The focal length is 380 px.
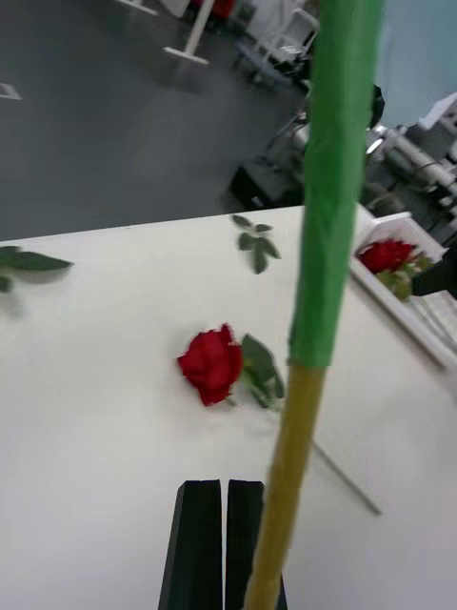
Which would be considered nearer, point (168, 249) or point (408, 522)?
point (408, 522)

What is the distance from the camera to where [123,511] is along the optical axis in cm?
32.7

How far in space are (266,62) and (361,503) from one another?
583.2cm

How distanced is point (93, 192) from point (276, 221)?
1358 millimetres

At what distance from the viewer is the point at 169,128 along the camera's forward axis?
108.60 inches

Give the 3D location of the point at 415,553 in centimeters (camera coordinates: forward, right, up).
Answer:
(44.5, 22.8, -29.9)

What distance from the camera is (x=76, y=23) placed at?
3199 millimetres

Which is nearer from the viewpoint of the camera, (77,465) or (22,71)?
(77,465)

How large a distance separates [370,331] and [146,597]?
58.5 centimetres

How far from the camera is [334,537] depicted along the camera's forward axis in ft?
1.34

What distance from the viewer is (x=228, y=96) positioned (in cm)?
391.1

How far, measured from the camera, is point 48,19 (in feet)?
9.70

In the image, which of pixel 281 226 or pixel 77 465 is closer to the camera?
pixel 77 465

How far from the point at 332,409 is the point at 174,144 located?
2.51 metres

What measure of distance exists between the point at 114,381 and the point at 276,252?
0.45 metres

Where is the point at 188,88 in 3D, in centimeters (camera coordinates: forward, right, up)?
(348.9, -36.1, 204.5)

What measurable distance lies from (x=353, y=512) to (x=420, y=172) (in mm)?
3070

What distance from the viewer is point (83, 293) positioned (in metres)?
0.46

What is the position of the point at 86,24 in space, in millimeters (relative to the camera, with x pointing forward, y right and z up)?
(3294, -1251, 2509)

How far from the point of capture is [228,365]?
0.42 metres

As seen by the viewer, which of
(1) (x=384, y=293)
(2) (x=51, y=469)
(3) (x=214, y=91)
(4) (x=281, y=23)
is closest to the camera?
(2) (x=51, y=469)

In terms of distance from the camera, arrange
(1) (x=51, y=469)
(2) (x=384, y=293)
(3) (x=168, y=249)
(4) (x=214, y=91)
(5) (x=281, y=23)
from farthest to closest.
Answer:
(5) (x=281, y=23), (4) (x=214, y=91), (2) (x=384, y=293), (3) (x=168, y=249), (1) (x=51, y=469)

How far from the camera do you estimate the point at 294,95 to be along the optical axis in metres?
5.39
